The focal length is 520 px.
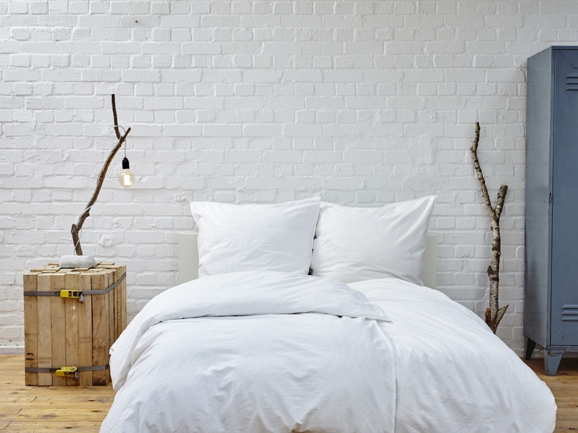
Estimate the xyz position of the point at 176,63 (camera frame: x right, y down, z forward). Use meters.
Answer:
(-0.67, -0.91, 3.09)

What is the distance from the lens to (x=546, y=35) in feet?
10.4

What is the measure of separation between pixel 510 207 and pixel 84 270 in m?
2.47

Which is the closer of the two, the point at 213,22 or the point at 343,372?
the point at 343,372

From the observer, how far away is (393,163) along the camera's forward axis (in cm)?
317

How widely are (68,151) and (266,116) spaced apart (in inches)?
47.2

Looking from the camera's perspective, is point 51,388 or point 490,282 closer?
point 51,388

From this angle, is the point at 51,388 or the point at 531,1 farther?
the point at 531,1

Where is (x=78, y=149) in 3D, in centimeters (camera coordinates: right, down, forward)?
(-126, -40, 310)

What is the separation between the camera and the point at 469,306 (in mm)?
3224

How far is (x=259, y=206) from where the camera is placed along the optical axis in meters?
2.87

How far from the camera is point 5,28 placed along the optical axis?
3.06 metres

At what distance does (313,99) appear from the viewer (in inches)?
123

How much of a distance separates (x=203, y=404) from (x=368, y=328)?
1.92 ft

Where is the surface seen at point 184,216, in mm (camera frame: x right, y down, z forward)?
(-633, 2, 3160)

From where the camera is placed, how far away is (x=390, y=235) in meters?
2.76

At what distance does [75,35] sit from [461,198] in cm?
250

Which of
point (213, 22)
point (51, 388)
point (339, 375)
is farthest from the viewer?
point (213, 22)

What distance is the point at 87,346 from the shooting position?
2606mm

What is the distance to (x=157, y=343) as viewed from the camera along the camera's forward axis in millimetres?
1660

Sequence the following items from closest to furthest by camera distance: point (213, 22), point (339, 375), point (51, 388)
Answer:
point (339, 375) < point (51, 388) < point (213, 22)

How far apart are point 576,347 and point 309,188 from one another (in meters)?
1.70

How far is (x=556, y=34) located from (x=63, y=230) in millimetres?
3176
